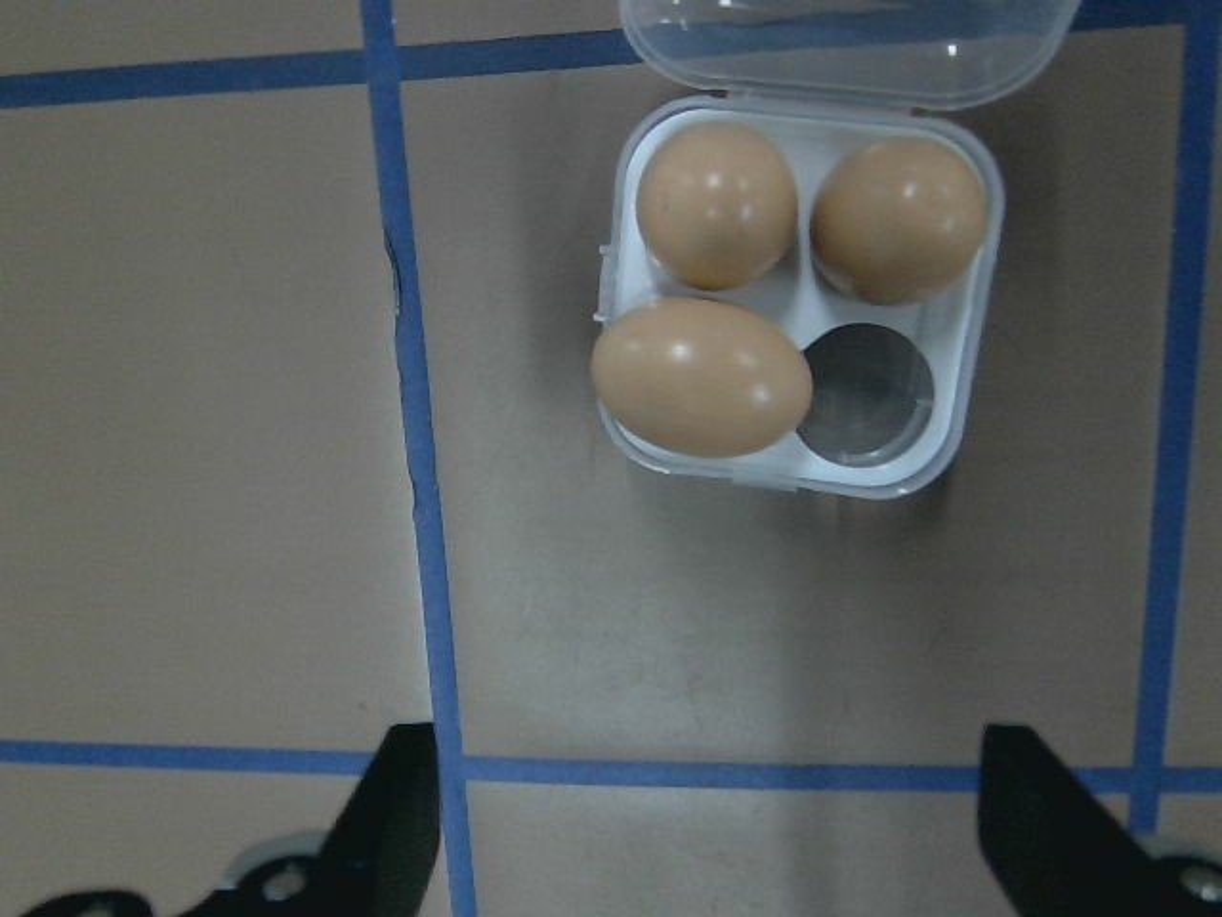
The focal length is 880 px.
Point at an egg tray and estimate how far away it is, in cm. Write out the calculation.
Position in the image: (892, 367)
Endpoints: (605, 270), (981, 320)
Apparent size = √((981 - 605)² + (320 - 270)²) = 379 px
Real size ≈ 10.5 cm
Depth = focal length × real size / apparent size = 880 × 10.5 / 379 = 24.4 cm
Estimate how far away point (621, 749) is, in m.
0.31
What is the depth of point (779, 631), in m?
0.30
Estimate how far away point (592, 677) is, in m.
0.31
